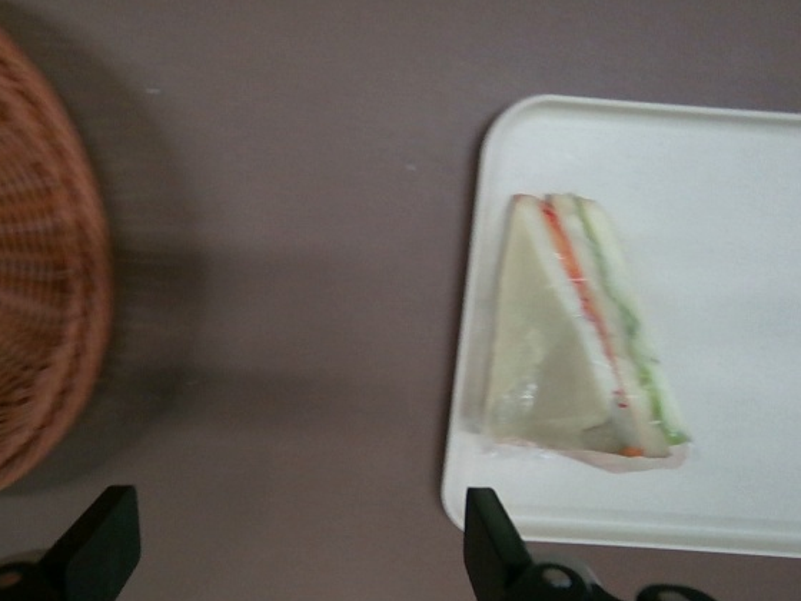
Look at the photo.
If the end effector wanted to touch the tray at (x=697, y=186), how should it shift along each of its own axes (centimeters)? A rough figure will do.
In the gripper's own frame, the offset from the fingertips to the tray at (x=697, y=186) is 21 centimetres to the right, 10 centimetres up and 17 centimetres forward.

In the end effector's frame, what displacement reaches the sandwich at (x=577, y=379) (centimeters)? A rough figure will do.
Approximately 13 centimetres to the right, 0 centimetres up and 11 centimetres forward.

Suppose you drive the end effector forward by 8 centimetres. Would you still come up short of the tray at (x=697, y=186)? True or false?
True

